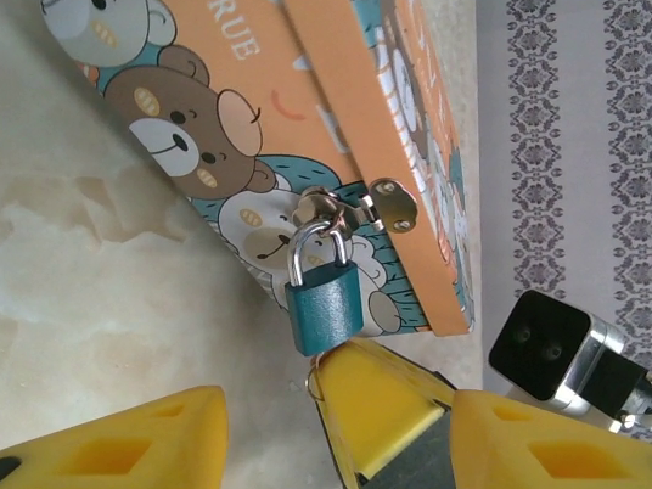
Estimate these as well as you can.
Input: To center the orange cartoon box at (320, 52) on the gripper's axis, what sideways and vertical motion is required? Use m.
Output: 0.005 left, 0.062 up
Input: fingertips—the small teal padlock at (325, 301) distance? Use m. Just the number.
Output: 0.056
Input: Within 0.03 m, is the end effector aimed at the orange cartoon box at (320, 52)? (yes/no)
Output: No
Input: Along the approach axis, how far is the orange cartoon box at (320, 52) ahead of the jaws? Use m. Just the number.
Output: 0.050
